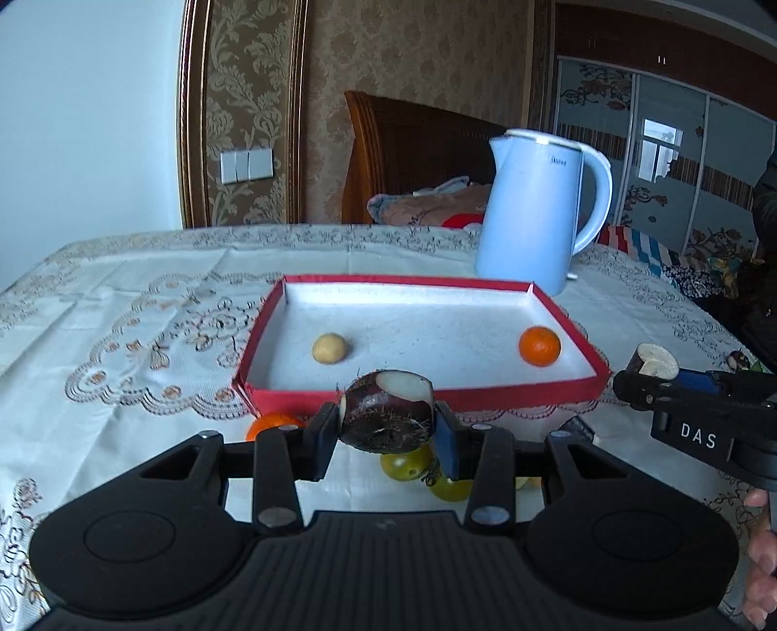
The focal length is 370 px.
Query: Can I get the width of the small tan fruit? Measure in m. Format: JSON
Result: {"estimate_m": 0.032}
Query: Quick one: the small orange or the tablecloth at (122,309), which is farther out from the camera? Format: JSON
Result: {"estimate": "tablecloth"}
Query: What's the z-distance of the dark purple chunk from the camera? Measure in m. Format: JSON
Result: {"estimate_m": 0.127}
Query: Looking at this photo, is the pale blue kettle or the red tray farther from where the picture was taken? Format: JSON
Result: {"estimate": "pale blue kettle"}
